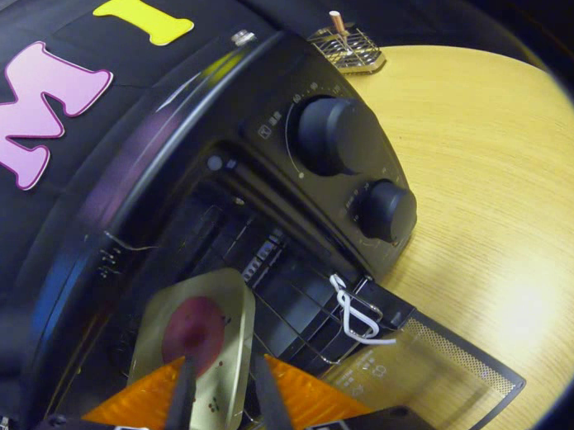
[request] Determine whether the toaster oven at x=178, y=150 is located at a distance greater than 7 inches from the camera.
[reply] no
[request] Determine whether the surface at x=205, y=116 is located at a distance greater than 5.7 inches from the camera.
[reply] no
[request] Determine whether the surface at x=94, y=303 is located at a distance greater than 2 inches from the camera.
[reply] yes
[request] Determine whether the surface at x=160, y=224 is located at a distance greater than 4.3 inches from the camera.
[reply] no
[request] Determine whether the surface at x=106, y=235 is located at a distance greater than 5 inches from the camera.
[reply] no
